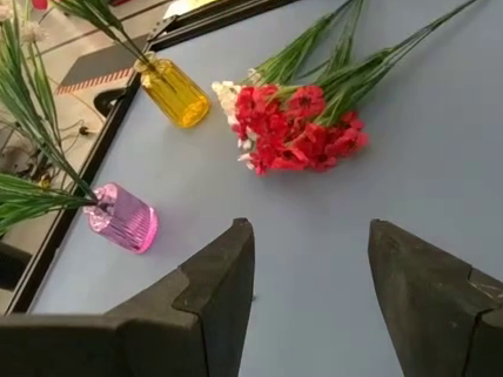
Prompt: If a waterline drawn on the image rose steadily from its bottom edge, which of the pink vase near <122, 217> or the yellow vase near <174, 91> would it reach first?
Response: the pink vase

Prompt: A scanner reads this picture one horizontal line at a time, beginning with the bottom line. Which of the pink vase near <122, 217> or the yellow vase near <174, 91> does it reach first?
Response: the pink vase

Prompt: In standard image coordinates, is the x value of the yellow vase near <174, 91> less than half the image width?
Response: yes

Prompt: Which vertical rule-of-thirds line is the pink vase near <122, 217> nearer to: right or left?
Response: left

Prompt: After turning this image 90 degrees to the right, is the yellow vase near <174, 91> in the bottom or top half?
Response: top

